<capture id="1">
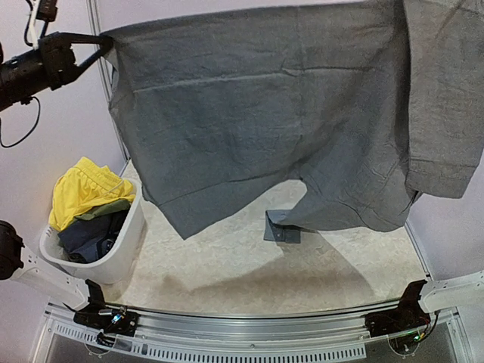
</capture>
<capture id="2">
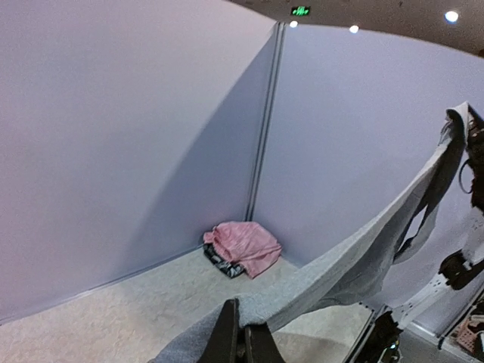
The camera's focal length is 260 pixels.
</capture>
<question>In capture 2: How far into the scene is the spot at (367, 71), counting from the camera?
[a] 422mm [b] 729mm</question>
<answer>[b]</answer>
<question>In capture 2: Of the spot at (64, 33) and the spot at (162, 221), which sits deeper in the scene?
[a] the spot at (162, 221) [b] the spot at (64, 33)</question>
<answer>[a]</answer>
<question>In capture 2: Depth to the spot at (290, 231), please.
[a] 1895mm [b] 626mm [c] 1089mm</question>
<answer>[c]</answer>
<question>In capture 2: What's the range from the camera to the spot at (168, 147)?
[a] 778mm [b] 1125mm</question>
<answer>[a]</answer>
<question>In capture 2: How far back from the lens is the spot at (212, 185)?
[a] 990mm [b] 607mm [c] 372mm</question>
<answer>[a]</answer>
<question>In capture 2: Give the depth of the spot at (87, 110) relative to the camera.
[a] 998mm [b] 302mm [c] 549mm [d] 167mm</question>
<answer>[c]</answer>
